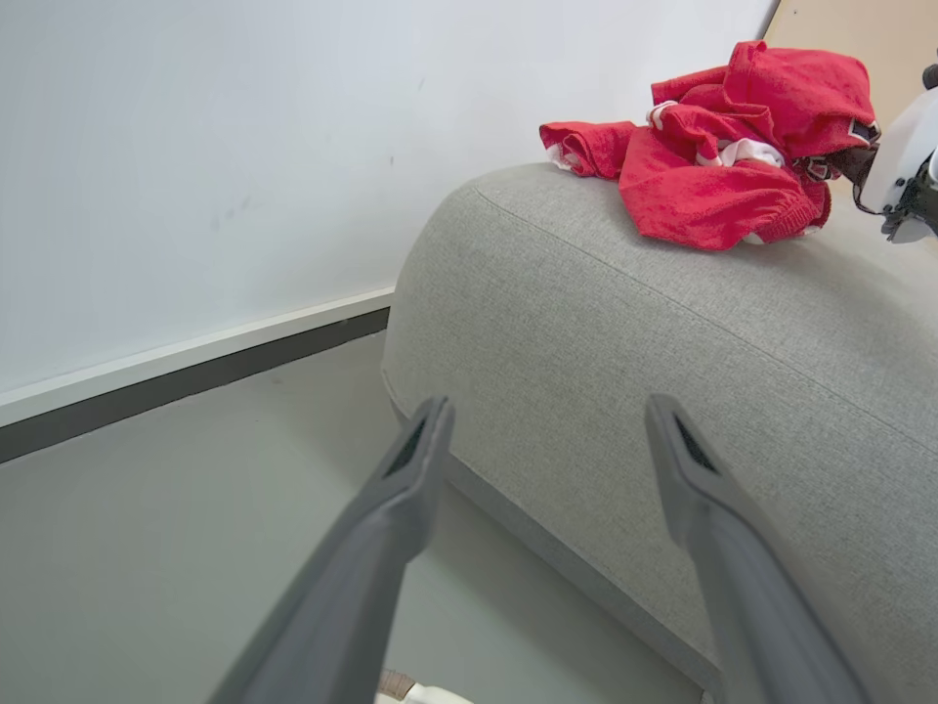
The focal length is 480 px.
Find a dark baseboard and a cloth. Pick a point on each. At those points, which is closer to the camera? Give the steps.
Dark baseboard: at (364, 324), depth ≈ 69.7 cm
Cloth: at (773, 109), depth ≈ 36.1 cm
Depths: 36.1 < 69.7
Closer to the camera: cloth
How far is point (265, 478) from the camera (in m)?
0.483
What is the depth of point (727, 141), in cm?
36.6
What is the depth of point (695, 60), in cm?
110.8
